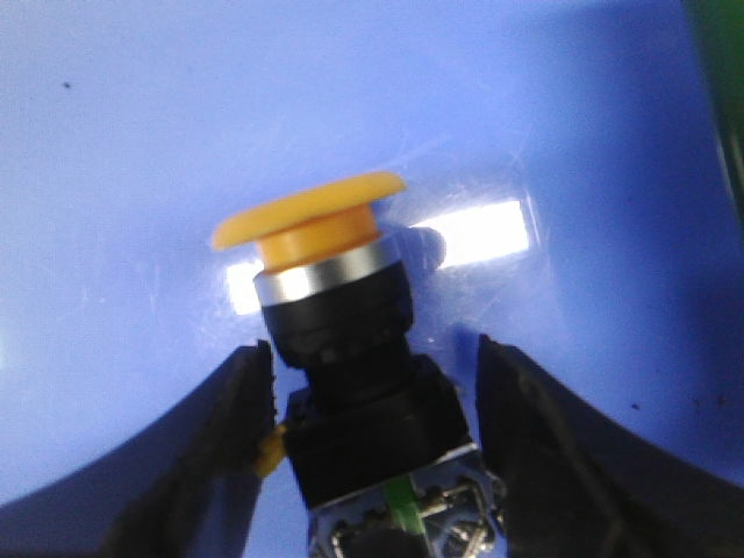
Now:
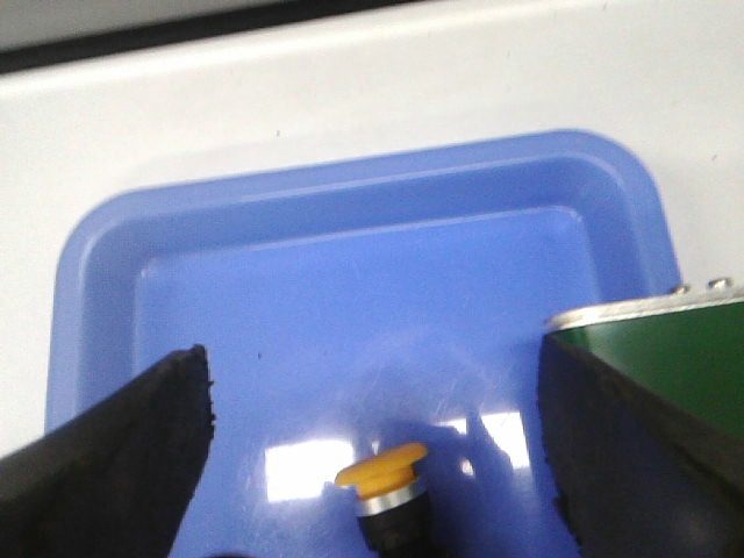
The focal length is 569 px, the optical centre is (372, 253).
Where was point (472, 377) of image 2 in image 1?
[461, 85]
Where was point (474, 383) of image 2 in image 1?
[466, 94]
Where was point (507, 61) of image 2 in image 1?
out of view
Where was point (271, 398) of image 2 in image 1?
[106, 153]
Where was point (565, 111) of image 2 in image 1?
out of view
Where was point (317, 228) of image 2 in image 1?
out of view
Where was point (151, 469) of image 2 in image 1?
on the gripper
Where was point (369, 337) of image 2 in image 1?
[271, 31]
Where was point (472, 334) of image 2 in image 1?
[459, 7]
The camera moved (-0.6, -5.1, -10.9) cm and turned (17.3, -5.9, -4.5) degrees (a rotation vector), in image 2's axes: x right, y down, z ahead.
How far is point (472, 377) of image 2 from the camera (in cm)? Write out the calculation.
In image 1: (461, 85)
Lens distortion: small
Without the rotation = (461, 85) rotated by (-17.3, 5.9, 4.5) degrees = (524, 269)
Disparity in y = 269 - 377 = -108 px
Pixels from centre = 269 - 253 = 16 px
Depth = (focal length * move down - pixels from centre * move ahead) / disparity = (569 * (-5.1) - 16 * (-10.9)) / (-108) = (-2901.9 - (-174.4)) / (-108) = -2727.5 / (-108) = 25.3 cm
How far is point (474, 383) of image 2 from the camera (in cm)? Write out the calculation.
In image 1: (466, 94)
Lens distortion: small
Without the rotation = (466, 94) rotated by (-17.3, 5.9, 4.5) degrees = (529, 278)
Disparity in y = 278 - 383 = -105 px
Pixels from centre = 278 - 253 = 25 px
Depth = (focal length * move down - pixels from centre * move ahead) / disparity = (569 * (-5.1) - 25 * (-10.9)) / (-105) = (-2901.9 - (-272.5)) / (-105) = -2629.4 / (-105) = 25.0 cm
